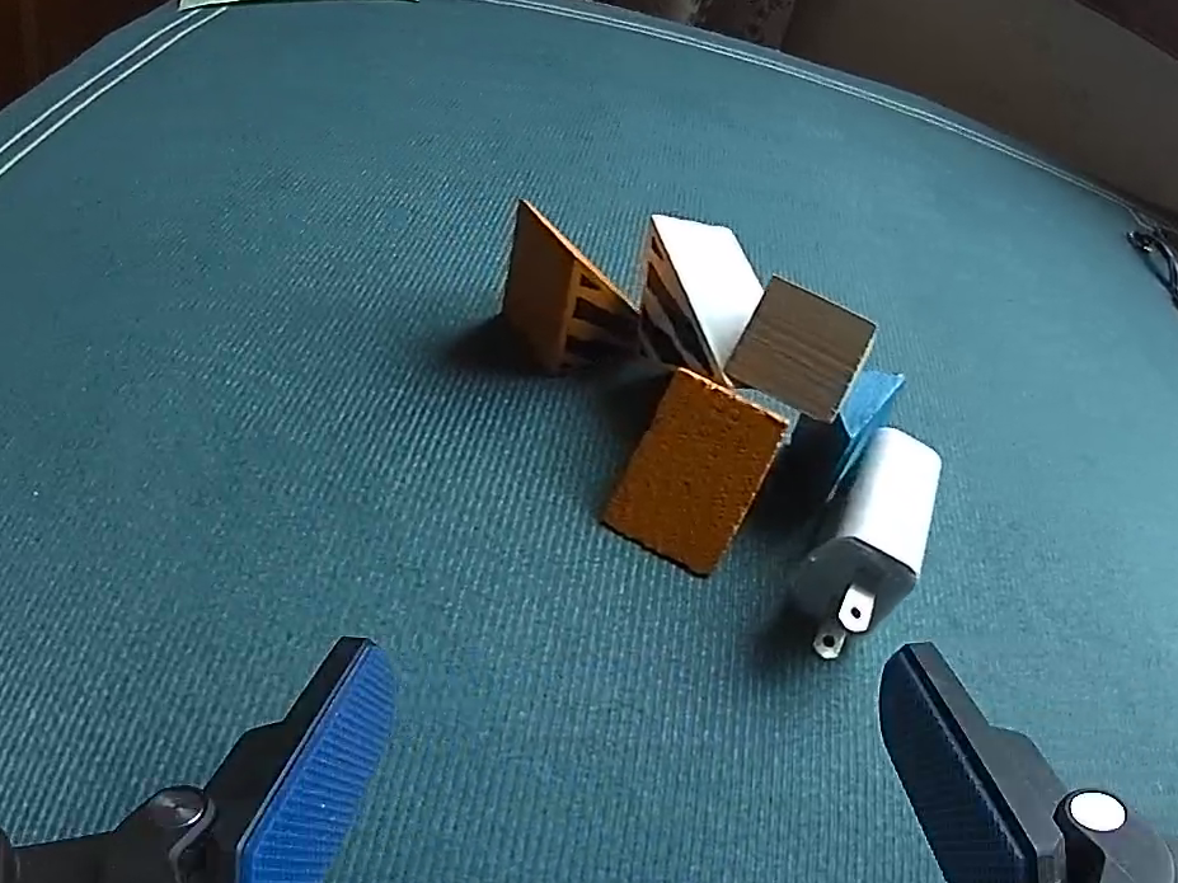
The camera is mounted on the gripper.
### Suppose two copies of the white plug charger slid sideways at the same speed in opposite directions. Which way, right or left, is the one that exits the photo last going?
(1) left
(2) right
1

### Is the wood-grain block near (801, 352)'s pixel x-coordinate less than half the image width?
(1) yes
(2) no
2

